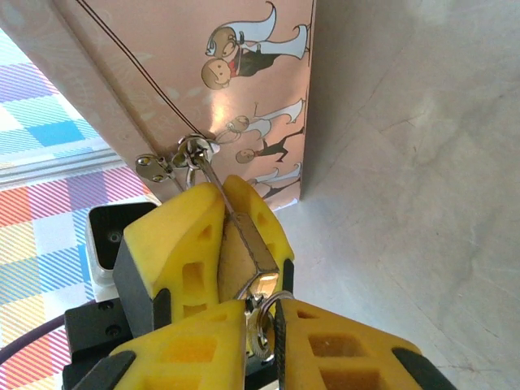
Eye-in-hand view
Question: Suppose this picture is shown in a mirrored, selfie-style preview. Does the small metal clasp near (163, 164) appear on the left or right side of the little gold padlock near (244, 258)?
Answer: Right.

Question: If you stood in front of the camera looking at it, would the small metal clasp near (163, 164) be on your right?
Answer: Yes.

